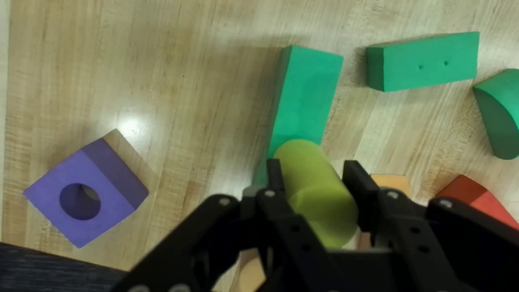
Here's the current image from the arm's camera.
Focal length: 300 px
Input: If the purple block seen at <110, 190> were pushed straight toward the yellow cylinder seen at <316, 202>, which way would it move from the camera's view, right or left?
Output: Right.
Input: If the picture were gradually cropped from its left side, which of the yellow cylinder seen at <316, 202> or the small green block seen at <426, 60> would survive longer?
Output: The small green block.
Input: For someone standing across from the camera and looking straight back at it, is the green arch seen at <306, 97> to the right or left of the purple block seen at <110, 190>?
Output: Left.
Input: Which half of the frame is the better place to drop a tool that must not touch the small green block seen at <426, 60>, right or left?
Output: Left.
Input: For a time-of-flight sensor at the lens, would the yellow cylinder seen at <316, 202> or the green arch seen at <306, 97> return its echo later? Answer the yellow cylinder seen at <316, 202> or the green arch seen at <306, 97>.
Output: The green arch.
